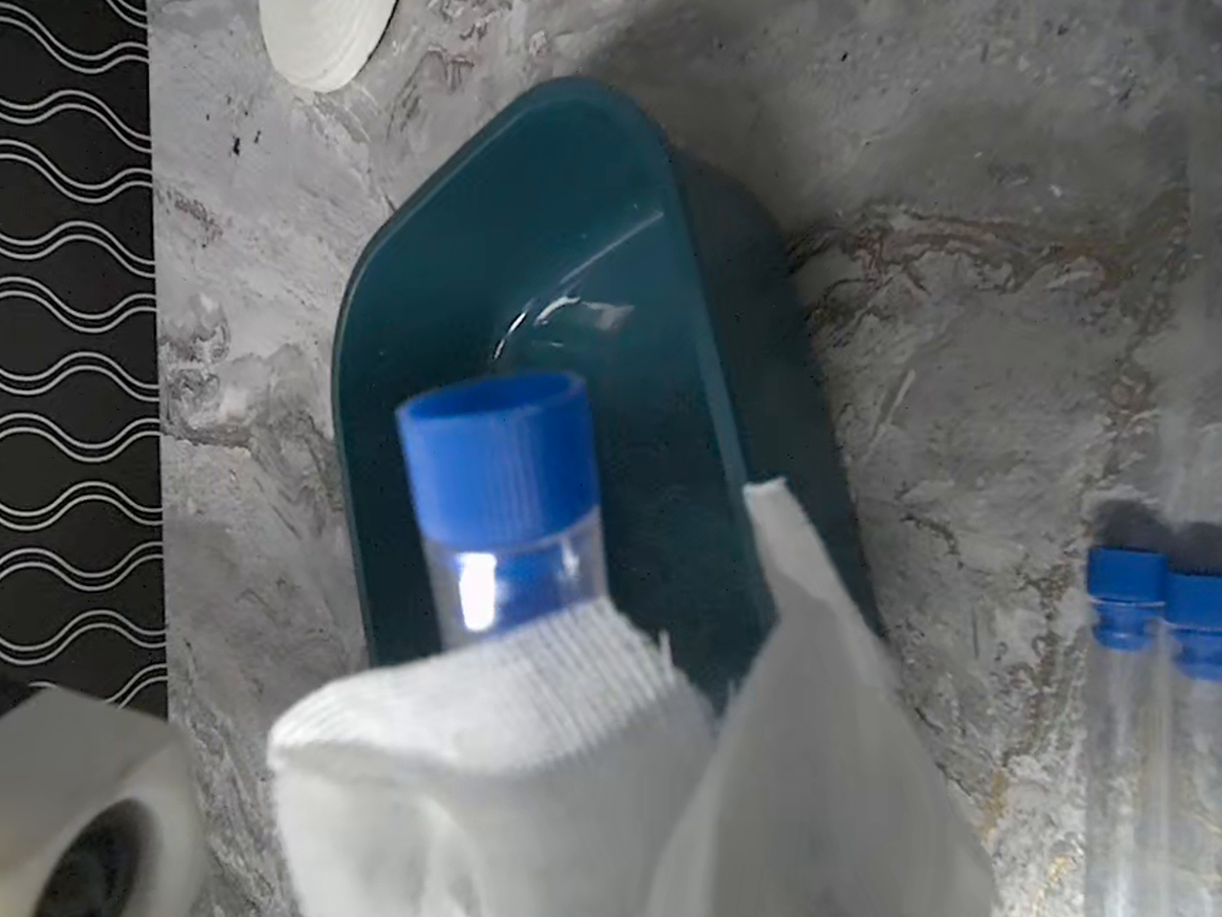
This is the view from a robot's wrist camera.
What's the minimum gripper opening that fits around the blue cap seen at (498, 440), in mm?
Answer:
about 21 millimetres
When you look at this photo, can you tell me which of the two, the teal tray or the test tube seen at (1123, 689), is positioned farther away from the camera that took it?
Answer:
the teal tray
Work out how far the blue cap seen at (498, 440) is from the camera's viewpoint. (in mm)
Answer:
about 100 millimetres
